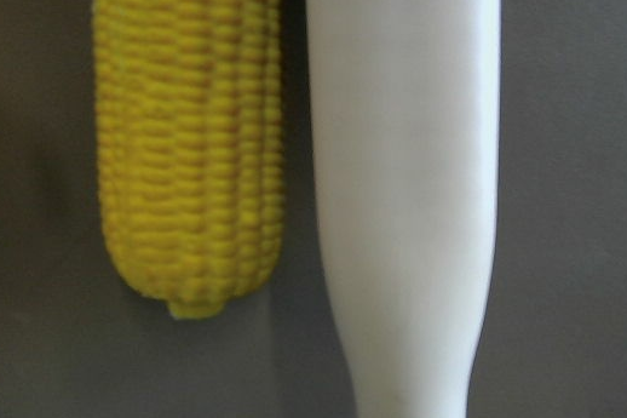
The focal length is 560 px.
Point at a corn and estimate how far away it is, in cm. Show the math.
Position in the image: (189, 141)
Opposite edges: (97, 119), (280, 115)
Apparent span = sqrt((280 - 97)**2 + (119 - 115)**2) = 183 px
True span ~ 4.7 cm
Distance = focal length * true span / apparent span = 560 * 4.7 / 183 = 14.4 cm
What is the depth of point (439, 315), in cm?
10.9
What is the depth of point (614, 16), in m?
0.18
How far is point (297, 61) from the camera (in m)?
0.18
